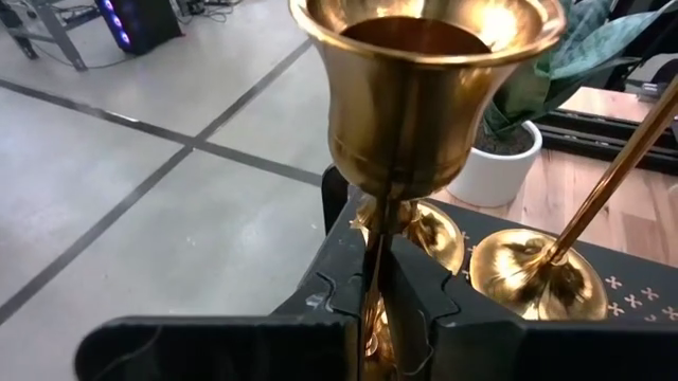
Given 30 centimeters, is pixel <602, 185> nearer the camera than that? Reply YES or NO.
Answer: YES
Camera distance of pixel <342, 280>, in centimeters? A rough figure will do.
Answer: 7 centimeters
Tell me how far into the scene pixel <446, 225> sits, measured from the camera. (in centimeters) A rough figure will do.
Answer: 19 centimeters
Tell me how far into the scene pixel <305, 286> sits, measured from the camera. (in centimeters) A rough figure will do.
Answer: 7 centimeters
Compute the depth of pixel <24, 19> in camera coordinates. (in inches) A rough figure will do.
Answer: 99 inches
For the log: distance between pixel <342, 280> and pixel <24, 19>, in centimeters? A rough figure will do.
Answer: 361 centimeters
